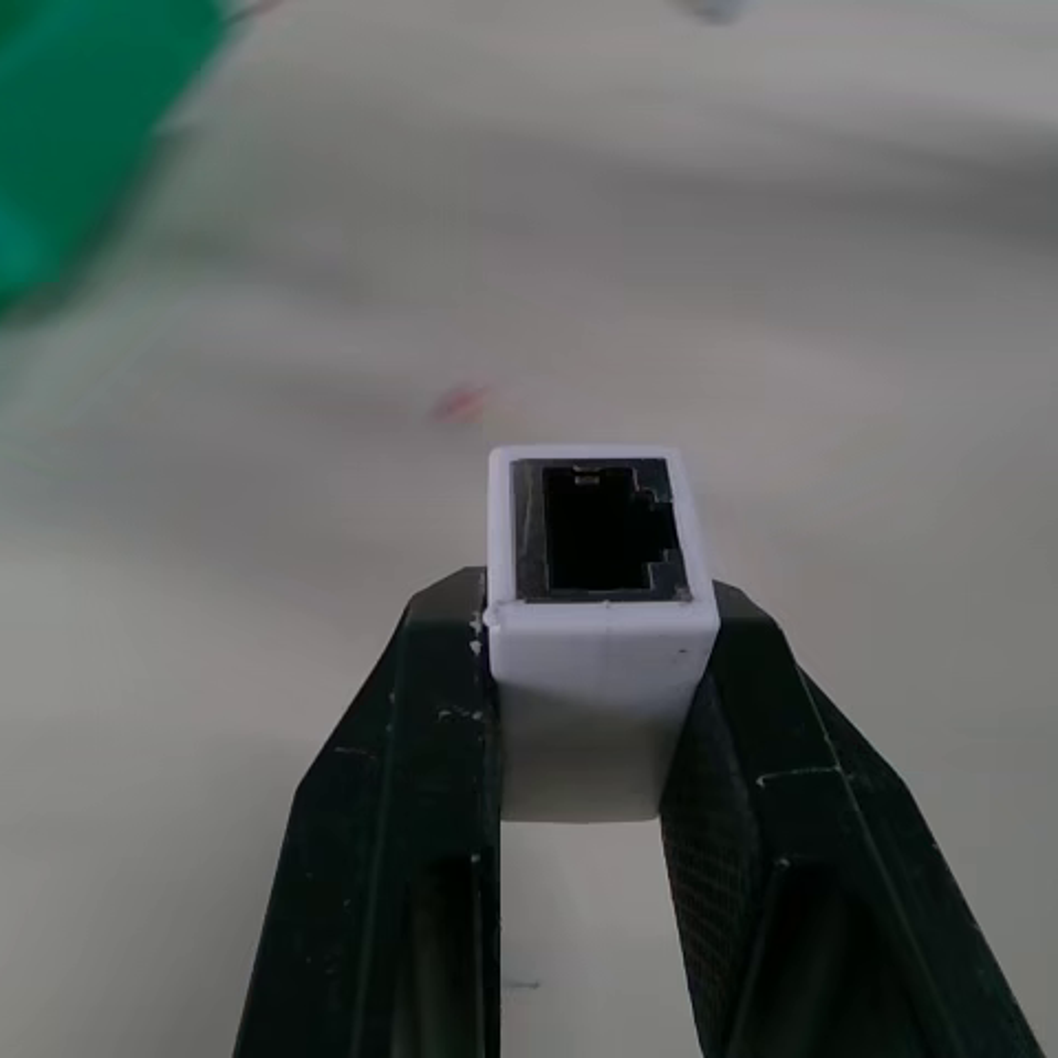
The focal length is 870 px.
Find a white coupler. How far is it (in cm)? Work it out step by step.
Pixel: (591, 655)
Endpoints: (486, 633), (717, 633)
Size in pixels = 717 − 486 = 231 px
Actual size ≈ 1.8 cm
Distance = focal length × actual size ÷ size in pixels = 870 × 1.8 ÷ 231 = 6.8 cm
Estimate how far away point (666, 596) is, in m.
0.071
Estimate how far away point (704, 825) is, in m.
0.070
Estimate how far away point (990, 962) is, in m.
0.056
